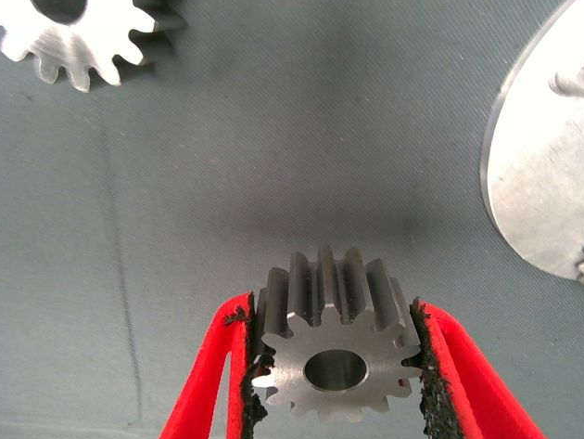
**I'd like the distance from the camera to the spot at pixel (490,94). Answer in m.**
0.133 m

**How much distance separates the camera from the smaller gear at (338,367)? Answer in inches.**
3.6 in

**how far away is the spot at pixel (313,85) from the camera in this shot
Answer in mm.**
134 mm

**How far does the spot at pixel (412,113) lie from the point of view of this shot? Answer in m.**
0.138 m

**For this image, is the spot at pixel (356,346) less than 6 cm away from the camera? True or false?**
false

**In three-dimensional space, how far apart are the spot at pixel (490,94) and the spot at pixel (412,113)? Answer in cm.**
2.9 cm

